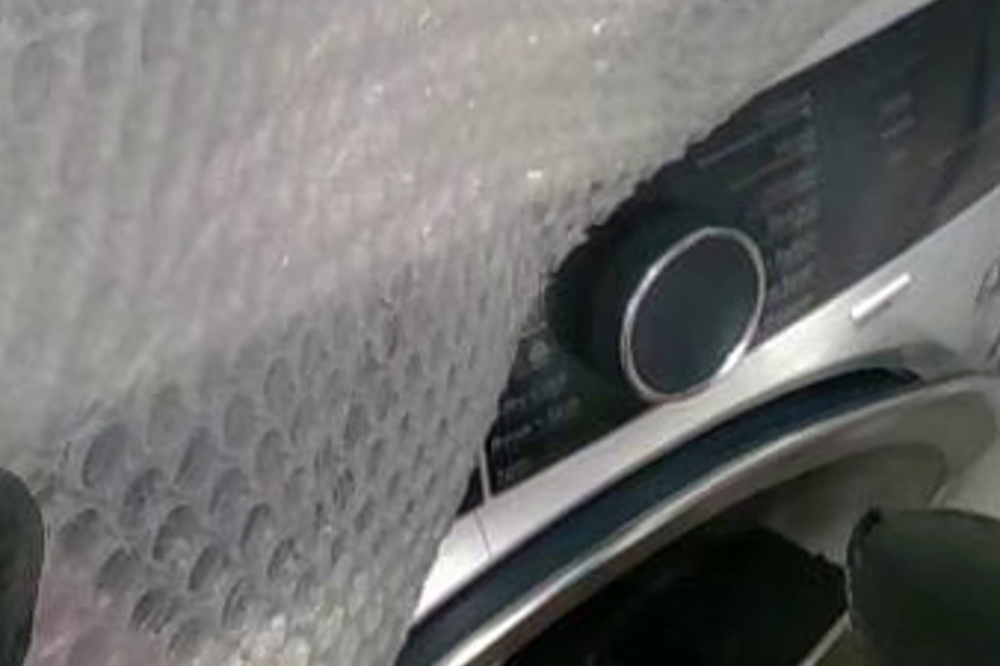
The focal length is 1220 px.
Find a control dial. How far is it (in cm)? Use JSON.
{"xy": [664, 297], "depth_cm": 30.2}
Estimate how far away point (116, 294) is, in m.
0.144
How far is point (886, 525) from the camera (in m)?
0.098
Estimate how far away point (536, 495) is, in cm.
35.3
